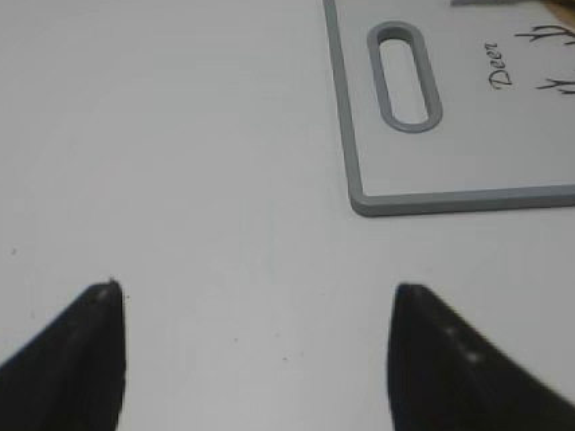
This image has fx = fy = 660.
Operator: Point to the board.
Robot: <454, 171>
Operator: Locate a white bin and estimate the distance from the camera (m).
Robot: no white bin in view
